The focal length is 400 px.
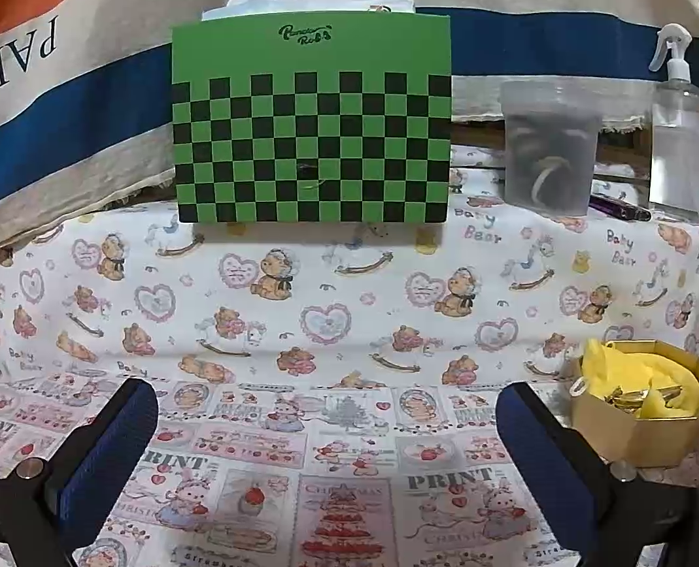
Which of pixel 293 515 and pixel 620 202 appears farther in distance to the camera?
pixel 620 202

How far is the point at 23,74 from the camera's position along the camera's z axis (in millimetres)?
205

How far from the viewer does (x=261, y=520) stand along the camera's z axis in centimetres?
18.5

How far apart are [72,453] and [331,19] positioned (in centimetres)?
23.9

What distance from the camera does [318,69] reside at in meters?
0.21

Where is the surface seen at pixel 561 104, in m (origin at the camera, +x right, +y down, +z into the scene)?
(0.166, -0.135, 0.256)

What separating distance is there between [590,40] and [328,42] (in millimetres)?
272

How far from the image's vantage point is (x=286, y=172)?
0.23 m

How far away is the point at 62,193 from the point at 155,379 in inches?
6.89

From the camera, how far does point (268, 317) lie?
0.949 ft

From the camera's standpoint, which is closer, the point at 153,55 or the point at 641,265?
the point at 153,55

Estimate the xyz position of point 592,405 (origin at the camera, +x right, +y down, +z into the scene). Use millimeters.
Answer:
(169, 85, 232)

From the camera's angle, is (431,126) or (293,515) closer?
(293,515)

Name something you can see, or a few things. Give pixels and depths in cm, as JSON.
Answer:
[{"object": "printed tabletop", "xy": [325, 517], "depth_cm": 19.3}]

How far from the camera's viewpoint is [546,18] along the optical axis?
291 millimetres

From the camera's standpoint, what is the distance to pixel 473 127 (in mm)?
366

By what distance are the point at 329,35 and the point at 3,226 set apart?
0.30 metres

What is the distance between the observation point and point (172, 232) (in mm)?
269
